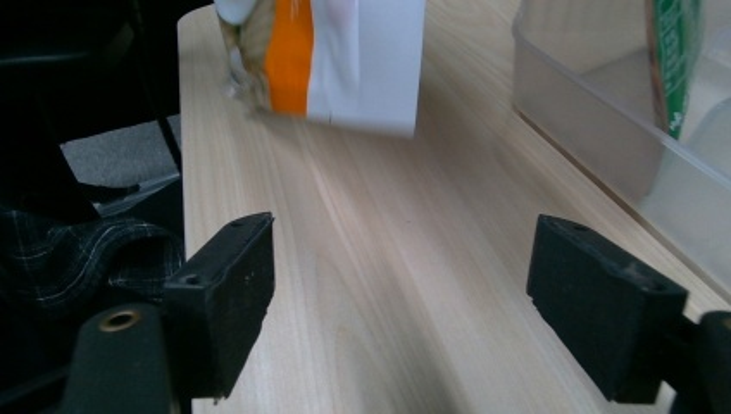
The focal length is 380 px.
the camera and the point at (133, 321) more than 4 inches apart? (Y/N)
N.
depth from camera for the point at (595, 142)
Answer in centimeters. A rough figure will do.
Roughly 17 centimeters.
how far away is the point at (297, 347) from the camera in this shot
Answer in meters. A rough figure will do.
Roughly 0.16 meters.
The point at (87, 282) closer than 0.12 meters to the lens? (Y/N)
N.
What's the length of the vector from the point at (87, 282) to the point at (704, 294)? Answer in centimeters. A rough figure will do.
Roughly 35 centimeters.
